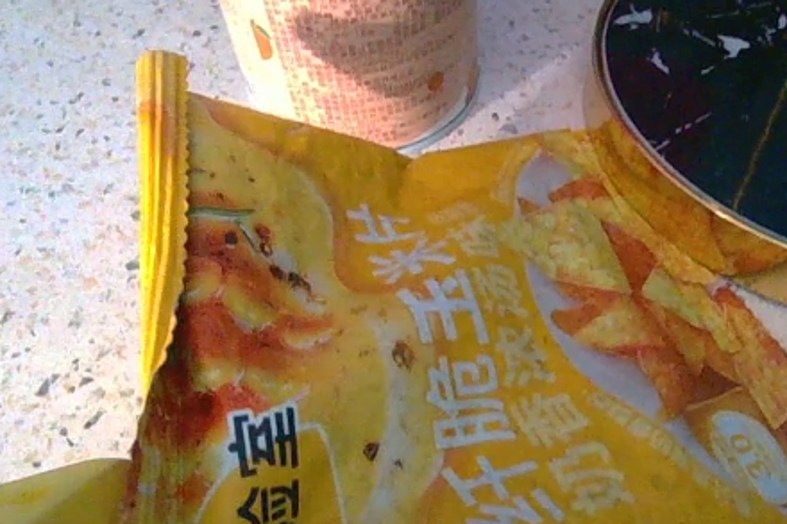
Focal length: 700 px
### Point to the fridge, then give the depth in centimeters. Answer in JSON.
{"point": null, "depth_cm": null}

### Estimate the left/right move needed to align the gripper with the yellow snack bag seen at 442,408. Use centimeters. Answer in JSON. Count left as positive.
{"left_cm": 0.8}

